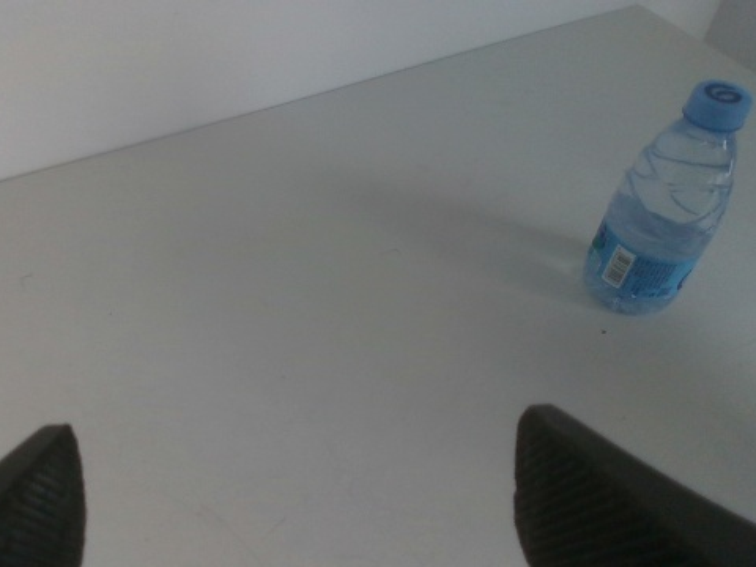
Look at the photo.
pointing at the blue cap: required horizontal and vertical move
Report lengths in centimetres. Round it. Answer: 24 right, then 2 up
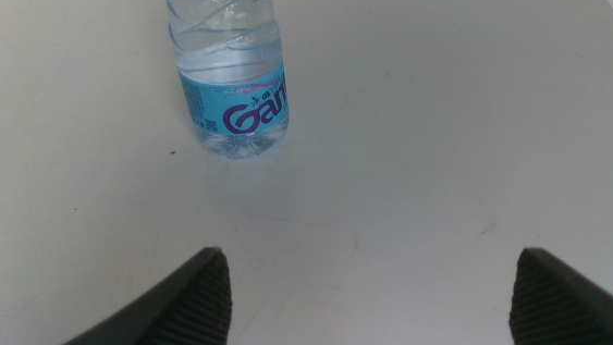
pointing at the bottle: required horizontal and vertical move
Report lengths in centimetres. Round it. Answer: 8 left, then 4 up
